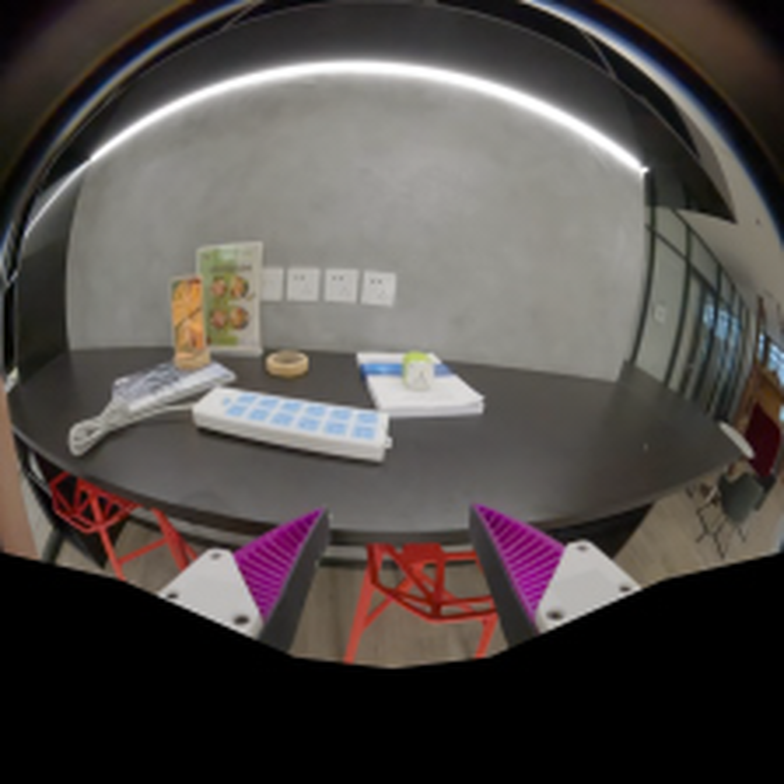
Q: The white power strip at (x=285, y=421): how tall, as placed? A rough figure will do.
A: 0.04m.
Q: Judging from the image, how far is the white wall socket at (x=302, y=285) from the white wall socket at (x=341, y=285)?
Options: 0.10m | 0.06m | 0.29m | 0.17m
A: 0.10m
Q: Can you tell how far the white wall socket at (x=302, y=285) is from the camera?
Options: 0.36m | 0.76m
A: 0.76m
